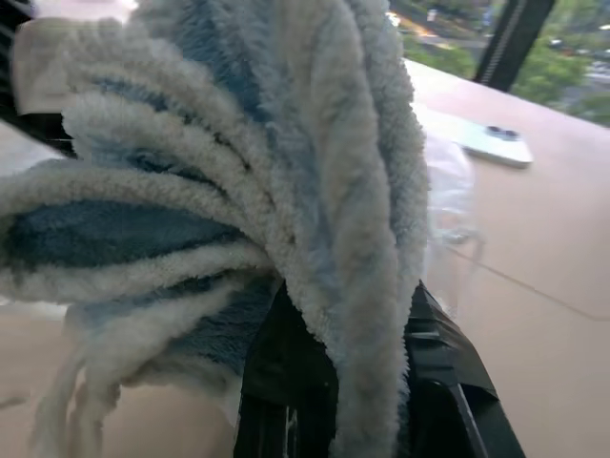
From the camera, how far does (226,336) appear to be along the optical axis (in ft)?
0.255

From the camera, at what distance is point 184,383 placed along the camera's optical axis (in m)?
0.080

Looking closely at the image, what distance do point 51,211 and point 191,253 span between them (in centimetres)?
2.5

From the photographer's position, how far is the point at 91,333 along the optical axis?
7.2 cm

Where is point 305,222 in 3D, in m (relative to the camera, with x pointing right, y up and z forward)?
(0.001, 0.001, 0.058)

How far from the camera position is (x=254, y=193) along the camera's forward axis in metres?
0.061

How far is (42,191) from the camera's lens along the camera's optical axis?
0.063 metres

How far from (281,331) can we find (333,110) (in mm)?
35

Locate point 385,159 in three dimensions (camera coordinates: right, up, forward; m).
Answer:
(0.013, 0.011, 0.058)

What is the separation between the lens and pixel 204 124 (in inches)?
2.45

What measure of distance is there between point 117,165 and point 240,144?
2.3 centimetres

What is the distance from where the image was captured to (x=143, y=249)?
0.070m

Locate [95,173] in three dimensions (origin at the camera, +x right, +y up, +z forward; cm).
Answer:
(-3.5, 1.0, 6.5)

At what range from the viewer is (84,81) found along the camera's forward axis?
67 millimetres

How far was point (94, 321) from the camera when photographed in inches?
2.84

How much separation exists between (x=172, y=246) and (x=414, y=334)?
0.046 metres

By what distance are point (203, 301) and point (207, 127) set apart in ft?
0.108

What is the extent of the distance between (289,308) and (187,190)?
0.026m
